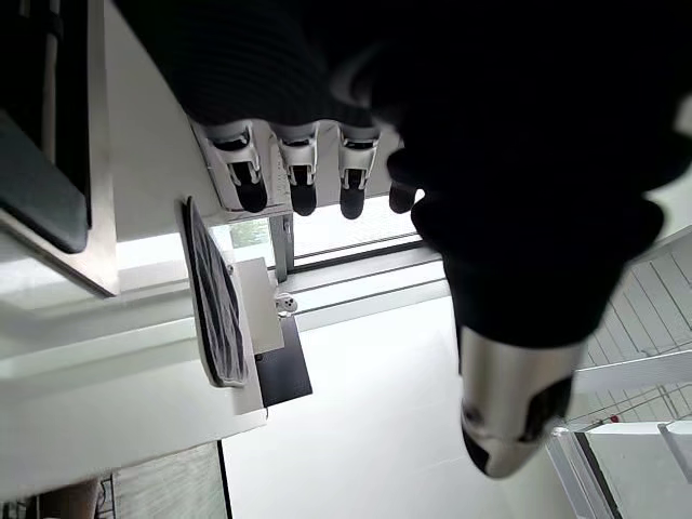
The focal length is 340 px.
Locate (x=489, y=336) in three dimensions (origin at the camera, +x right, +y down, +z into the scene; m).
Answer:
(0.029, 0.012, 0.071)

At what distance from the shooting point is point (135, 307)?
160 mm

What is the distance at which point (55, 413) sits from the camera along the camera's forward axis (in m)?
0.094

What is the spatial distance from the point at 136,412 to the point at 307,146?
0.138 meters

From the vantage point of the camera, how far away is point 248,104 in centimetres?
7.7

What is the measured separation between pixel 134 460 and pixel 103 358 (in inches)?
2.39

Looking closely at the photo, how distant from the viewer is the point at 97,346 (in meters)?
0.119

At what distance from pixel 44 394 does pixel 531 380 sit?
120mm

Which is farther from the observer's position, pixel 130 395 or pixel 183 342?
pixel 183 342

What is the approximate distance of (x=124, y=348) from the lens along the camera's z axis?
0.138m

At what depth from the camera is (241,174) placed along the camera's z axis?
0.151m

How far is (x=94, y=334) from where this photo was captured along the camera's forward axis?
0.119m

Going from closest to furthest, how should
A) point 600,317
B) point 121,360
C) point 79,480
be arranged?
point 600,317 < point 79,480 < point 121,360

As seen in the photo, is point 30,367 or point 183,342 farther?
point 183,342

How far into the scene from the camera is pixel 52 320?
0.320 ft

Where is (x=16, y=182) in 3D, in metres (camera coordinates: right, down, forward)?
(-0.090, -0.026, 0.091)

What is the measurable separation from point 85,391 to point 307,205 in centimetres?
13.0

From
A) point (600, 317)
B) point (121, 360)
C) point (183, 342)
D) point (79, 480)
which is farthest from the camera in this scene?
point (183, 342)

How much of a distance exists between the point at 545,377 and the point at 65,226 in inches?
5.53

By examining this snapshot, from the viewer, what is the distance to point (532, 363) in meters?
0.069

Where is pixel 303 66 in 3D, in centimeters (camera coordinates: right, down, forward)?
(-0.9, -4.1, 6.6)

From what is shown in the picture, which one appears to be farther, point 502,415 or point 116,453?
point 116,453

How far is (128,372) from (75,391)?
0.119ft
